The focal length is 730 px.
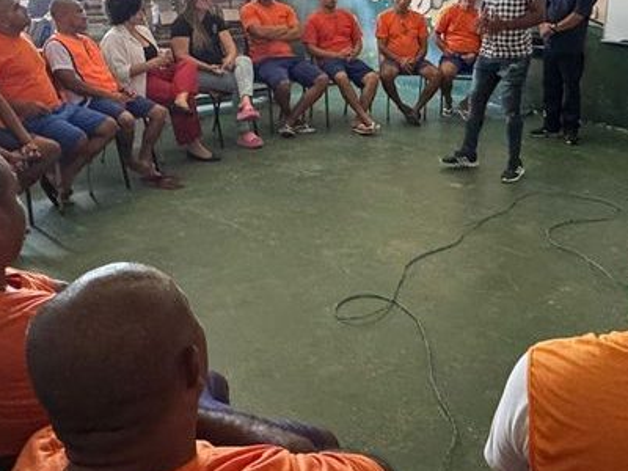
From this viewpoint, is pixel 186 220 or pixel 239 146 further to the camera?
pixel 239 146

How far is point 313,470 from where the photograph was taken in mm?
981

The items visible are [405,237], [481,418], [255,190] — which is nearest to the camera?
[481,418]

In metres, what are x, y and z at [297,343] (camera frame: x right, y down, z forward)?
(-0.04, 0.39, 2.89)

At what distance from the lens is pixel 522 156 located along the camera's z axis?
5067mm

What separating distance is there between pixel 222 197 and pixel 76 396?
3.63 m

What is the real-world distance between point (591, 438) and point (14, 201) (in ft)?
3.88

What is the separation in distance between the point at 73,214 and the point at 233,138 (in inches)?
65.3

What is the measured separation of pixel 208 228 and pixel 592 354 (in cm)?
317

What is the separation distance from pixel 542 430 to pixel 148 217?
344 cm

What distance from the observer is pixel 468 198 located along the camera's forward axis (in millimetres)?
4260

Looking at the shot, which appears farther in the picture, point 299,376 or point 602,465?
point 299,376

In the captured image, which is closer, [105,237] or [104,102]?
[105,237]

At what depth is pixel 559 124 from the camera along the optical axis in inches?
224

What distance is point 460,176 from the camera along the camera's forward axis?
467 centimetres

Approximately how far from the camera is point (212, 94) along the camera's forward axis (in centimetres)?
553

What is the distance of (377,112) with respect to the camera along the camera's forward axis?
21.5 ft

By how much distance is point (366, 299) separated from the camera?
10.4ft

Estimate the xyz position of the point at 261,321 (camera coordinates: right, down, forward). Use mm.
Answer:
(-183, 326, 3071)

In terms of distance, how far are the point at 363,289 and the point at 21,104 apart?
2.32 m

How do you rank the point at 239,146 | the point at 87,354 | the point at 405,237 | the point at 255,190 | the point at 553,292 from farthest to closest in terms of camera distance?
the point at 239,146 → the point at 255,190 → the point at 405,237 → the point at 553,292 → the point at 87,354

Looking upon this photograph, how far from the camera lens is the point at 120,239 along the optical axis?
3956 mm

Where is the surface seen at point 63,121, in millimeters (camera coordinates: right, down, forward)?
(-1364, -668, 4445)
